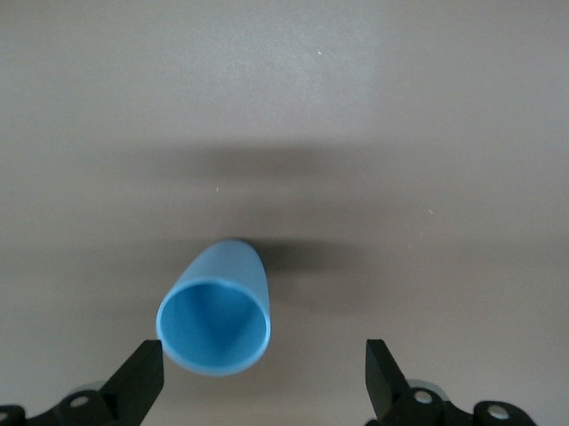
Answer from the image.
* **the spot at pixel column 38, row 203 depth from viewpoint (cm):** 31.7
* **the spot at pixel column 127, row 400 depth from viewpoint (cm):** 11.8
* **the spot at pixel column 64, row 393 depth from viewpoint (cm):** 38.6
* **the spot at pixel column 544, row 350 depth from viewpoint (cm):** 38.5
